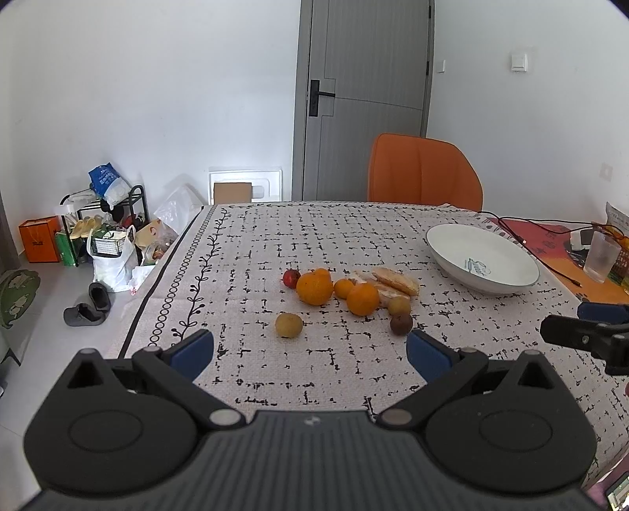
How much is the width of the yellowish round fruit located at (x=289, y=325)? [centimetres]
2.9 centimetres.
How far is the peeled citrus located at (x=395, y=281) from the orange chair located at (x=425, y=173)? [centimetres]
75.3 centimetres.
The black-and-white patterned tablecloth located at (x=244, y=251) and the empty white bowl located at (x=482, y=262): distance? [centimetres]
39.9 centimetres.
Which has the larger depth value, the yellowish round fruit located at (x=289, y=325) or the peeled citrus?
The peeled citrus.
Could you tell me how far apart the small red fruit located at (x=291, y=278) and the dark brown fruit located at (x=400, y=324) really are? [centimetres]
14.2 centimetres.
